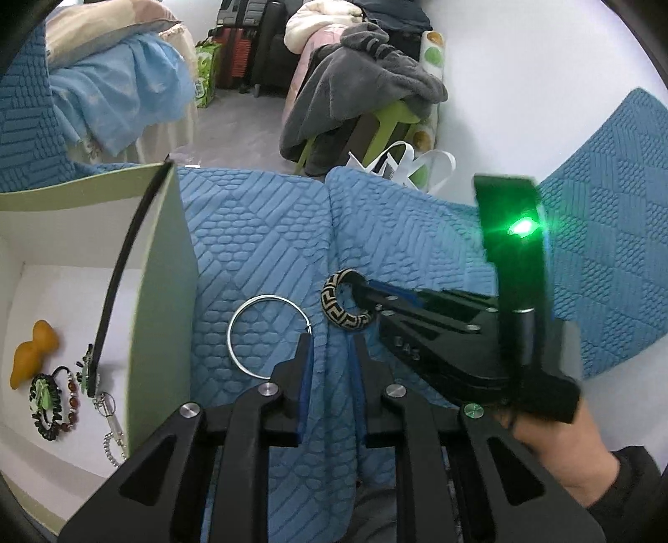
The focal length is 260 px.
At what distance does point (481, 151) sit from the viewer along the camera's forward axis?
568 mm

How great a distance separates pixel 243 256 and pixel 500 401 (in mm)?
209

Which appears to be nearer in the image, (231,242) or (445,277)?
(231,242)

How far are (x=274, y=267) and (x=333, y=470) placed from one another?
0.170 metres

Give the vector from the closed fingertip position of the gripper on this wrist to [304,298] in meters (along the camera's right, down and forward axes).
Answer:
(-0.022, -0.016, 0.078)

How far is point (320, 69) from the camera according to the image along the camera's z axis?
1.904 feet

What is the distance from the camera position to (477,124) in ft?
1.849

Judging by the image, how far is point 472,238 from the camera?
0.354 m

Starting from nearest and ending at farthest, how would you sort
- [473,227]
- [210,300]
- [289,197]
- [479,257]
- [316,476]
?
[316,476]
[210,300]
[289,197]
[479,257]
[473,227]

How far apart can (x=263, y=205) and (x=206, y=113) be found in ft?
3.920

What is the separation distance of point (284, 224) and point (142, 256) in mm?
136

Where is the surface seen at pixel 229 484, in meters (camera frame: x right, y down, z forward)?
(-0.023, 0.047, 0.040)

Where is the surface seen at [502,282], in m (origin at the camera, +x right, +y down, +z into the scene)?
(0.070, 0.003, 0.088)

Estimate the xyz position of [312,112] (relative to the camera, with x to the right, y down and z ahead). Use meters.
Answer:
(-0.055, -0.483, 0.652)

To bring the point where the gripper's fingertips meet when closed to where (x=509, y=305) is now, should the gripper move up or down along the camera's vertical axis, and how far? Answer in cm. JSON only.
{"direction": "up", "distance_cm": 2.2}

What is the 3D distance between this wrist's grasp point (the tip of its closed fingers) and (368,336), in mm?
79

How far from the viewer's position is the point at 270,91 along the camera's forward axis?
1223 millimetres

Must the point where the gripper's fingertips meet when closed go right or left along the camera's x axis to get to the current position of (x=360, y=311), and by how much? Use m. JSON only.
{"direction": "right", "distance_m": 0.024}

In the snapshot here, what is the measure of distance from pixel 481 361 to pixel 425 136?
83.5cm

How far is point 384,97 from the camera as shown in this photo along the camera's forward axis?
19.77 inches

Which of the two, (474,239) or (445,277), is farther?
(474,239)

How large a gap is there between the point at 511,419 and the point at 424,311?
0.084 metres

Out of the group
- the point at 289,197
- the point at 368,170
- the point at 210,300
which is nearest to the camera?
the point at 210,300

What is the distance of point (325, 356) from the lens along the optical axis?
186 millimetres

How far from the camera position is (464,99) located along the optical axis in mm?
595

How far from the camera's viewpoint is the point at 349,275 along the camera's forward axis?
214 millimetres
